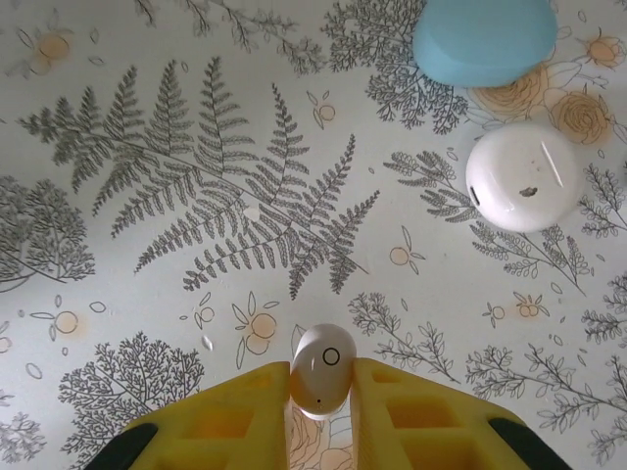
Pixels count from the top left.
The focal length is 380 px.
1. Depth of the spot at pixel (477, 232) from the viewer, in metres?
approx. 0.176 m
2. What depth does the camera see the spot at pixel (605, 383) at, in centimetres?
approx. 17.3 cm
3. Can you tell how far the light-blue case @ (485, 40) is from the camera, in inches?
approx. 6.3 in
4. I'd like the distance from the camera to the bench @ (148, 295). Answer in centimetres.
approx. 16.1 cm
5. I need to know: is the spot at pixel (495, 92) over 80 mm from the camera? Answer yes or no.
yes
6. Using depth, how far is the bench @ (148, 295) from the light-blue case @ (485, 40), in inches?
approx. 7.0 in
